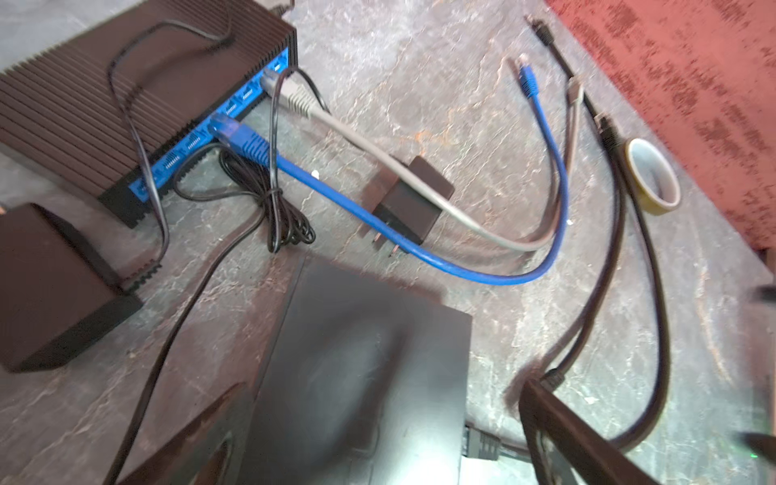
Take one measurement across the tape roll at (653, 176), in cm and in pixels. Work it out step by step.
Physical span: about 9.2 cm
Edges: (641, 138), (665, 213)
Apparent span = sqrt((665 - 641)^2 + (213 - 138)^2) = 79 px
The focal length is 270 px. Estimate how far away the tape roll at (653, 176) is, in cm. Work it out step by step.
Depth = focal length * physical span / apparent span = 270 * 9.2 / 79 = 31.4 cm
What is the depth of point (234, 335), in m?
0.136
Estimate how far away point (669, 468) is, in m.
0.206
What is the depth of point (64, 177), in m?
0.108
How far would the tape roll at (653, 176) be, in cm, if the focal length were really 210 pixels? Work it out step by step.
Depth = focal length * physical span / apparent span = 210 * 9.2 / 79 = 24.5 cm
